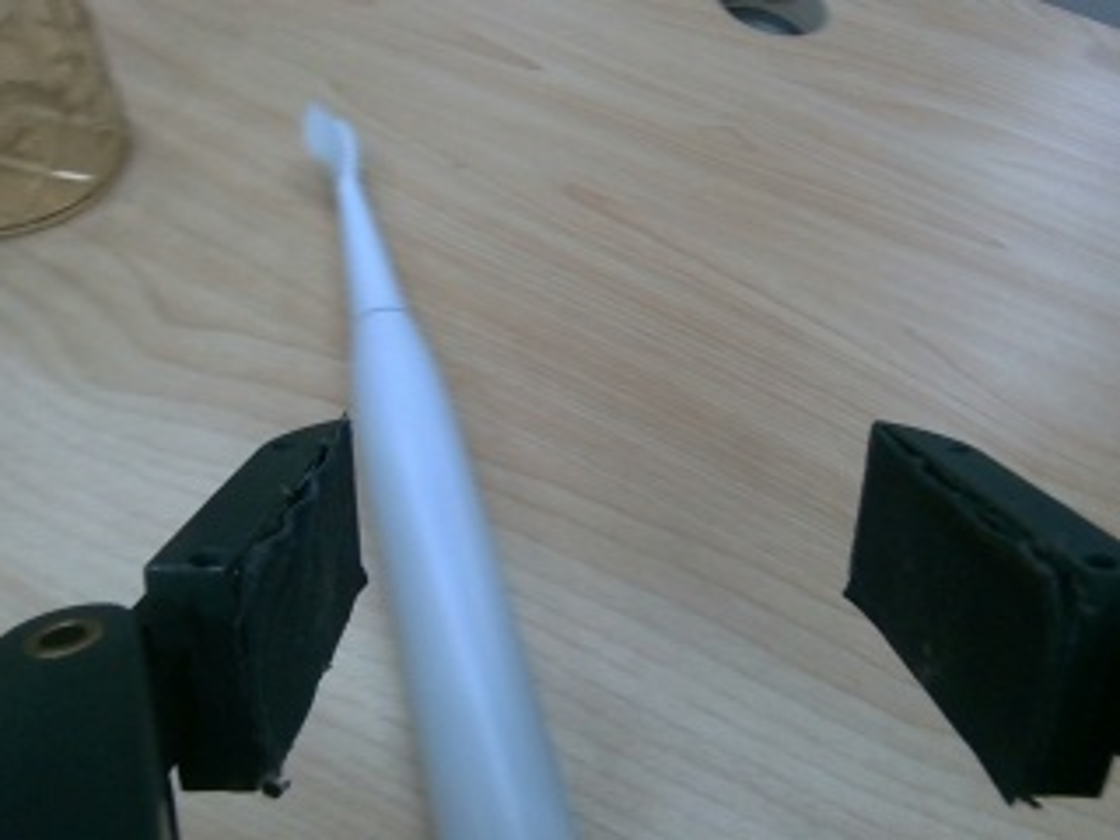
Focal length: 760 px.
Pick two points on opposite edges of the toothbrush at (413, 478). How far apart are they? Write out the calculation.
True size ~ 2.3 cm
Endpoints: (367, 490), (466, 465)
Size in pixels = sqrt((466 - 367)**2 + (490 - 465)**2) = 102 px
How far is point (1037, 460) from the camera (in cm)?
21.6
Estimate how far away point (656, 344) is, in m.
0.220
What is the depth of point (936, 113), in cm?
29.8
